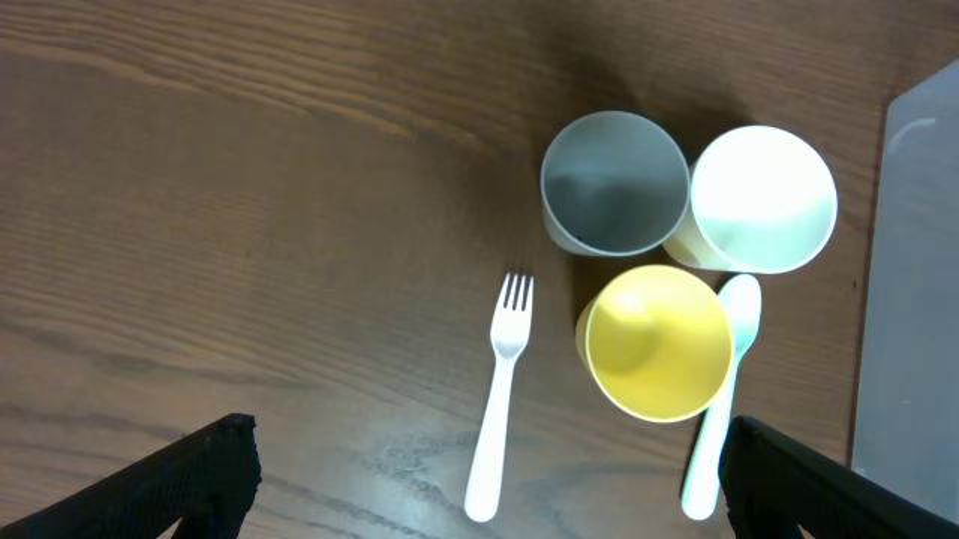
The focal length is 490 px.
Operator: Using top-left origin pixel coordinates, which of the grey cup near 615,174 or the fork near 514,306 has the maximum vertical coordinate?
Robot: the fork
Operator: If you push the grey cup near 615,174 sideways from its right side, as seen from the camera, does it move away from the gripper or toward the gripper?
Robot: toward the gripper
